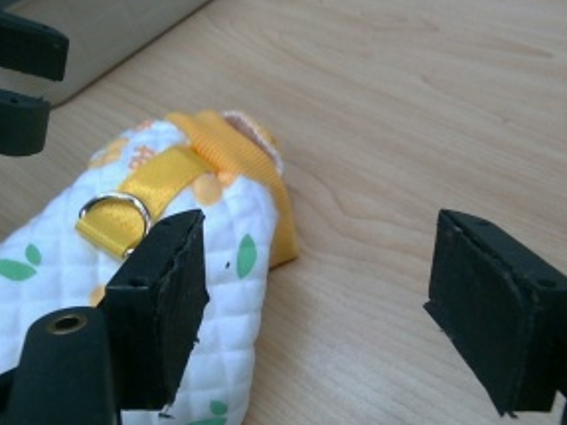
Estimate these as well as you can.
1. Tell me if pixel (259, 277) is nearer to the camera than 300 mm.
yes
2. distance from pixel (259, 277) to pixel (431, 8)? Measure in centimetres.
25.4 cm
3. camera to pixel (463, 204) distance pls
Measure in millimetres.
202 mm
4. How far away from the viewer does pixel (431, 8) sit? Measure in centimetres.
30.2 cm
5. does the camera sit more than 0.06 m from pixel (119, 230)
yes
